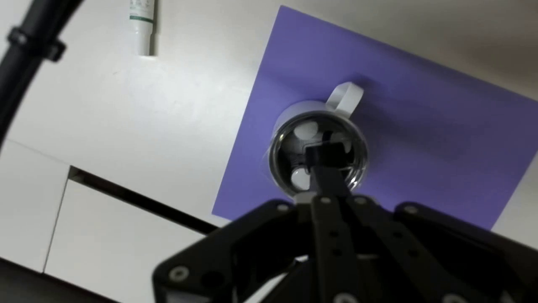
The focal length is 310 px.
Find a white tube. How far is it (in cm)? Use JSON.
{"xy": [142, 25], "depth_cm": 31.5}
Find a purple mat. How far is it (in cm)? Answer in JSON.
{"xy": [445, 126], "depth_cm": 34.4}
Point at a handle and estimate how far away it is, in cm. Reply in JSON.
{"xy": [350, 98], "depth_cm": 26.4}
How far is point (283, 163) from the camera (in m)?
0.274
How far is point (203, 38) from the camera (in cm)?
33.3
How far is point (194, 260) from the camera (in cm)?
9.1
